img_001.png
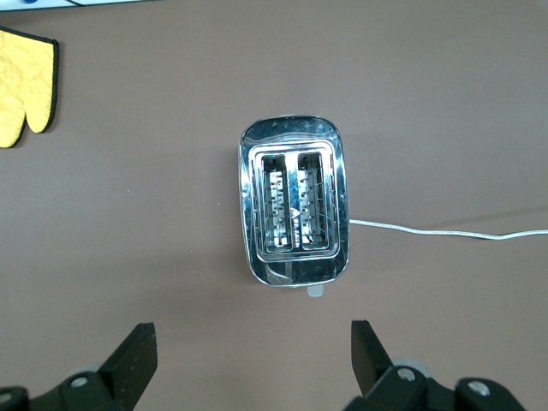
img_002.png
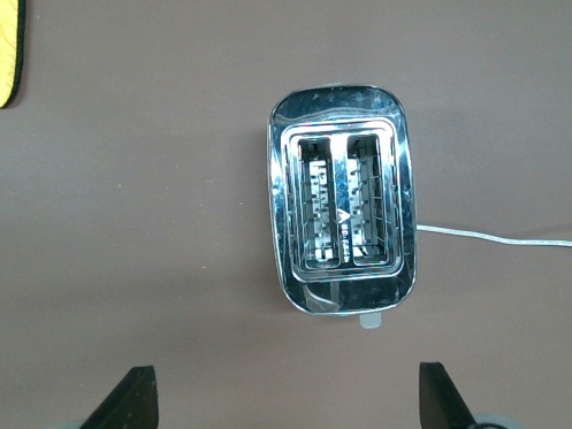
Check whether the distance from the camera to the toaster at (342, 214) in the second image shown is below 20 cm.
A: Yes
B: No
B
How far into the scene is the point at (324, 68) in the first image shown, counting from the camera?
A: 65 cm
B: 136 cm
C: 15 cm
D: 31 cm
A
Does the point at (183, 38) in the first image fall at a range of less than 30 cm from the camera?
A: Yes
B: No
B
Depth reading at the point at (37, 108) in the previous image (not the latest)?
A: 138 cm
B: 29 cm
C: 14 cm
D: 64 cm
D
